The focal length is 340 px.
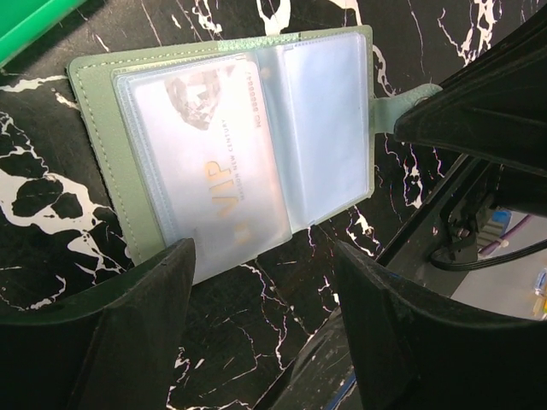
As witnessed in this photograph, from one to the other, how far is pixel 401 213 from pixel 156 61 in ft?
0.685

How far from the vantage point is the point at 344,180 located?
0.200 meters

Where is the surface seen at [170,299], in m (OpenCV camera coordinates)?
(-0.033, 0.031, 0.112)

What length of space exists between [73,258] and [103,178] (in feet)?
0.112

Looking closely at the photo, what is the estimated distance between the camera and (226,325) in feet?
0.612

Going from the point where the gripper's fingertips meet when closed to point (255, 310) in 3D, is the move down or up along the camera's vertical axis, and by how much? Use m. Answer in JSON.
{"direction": "down", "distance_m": 0.042}

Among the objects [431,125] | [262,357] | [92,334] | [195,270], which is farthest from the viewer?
[262,357]

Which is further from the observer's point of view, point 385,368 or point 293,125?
point 293,125

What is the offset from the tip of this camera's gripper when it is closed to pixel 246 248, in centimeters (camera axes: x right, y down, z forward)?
(-0.8, 0.2, 1.9)

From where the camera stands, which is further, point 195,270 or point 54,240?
point 195,270

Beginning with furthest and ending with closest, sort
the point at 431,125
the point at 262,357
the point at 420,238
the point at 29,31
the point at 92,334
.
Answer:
1. the point at 420,238
2. the point at 262,357
3. the point at 431,125
4. the point at 29,31
5. the point at 92,334

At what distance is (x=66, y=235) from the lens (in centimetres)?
12.8

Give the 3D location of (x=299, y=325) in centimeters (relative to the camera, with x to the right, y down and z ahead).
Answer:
(2.2, 7.9, 22.4)

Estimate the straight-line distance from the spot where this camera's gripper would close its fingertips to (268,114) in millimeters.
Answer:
62

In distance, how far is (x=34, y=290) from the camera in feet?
0.414

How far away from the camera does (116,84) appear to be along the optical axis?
12.2 centimetres

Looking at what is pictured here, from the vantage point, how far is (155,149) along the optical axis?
0.433 ft

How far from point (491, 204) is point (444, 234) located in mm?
71

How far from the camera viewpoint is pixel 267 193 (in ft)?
0.550

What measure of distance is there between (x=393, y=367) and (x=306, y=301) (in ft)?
0.475

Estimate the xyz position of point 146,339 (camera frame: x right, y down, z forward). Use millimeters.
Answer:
(-33, 36, 90)

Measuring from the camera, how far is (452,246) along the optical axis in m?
0.320

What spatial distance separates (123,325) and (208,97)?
96 mm

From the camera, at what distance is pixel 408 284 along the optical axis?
9.4 centimetres

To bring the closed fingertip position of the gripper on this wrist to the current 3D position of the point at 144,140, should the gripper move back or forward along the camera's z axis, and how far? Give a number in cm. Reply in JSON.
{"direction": "back", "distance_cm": 2.1}

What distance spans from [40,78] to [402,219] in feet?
0.809

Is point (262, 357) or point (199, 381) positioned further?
point (262, 357)
